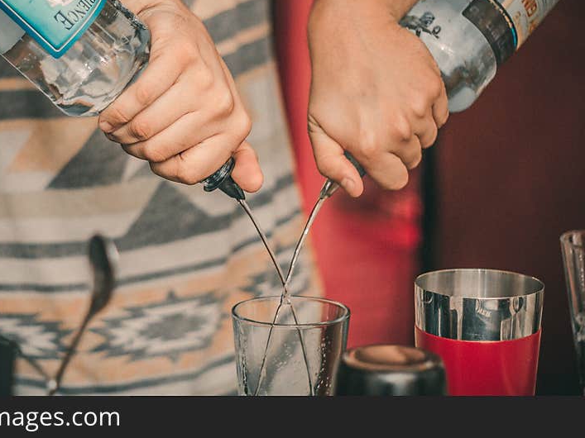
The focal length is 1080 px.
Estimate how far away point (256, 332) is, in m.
0.754
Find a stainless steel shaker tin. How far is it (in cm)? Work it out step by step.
Position in the image: (477, 305)
Edges: (416, 302), (540, 307)
Span in pixels = sqrt((540 - 416)**2 + (307 - 302)**2) = 124 px
True span ~ 8.8 cm
Depth = focal length * true span / span in pixels = 1080 * 8.8 / 124 = 76.6 cm
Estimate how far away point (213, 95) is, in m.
0.876
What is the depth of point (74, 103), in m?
0.878
